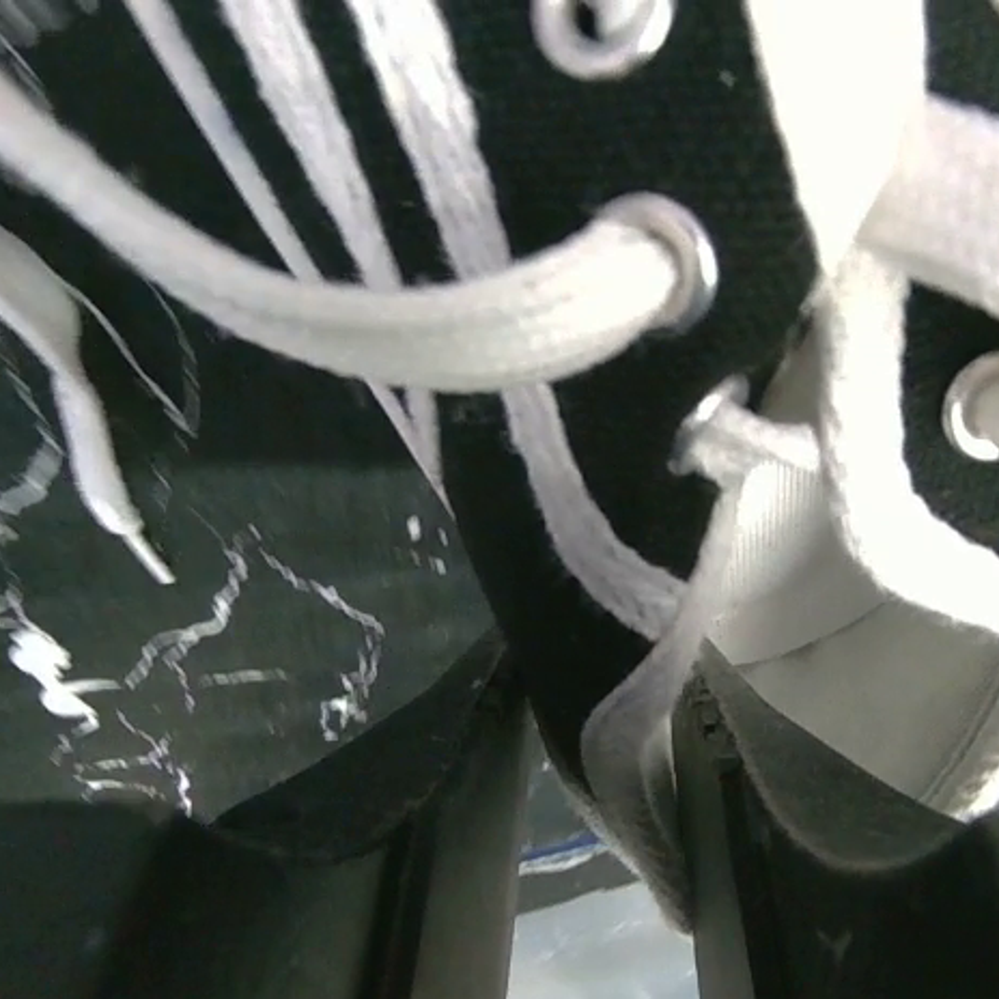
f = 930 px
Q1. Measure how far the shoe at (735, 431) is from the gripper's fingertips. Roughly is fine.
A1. roughly 3 inches

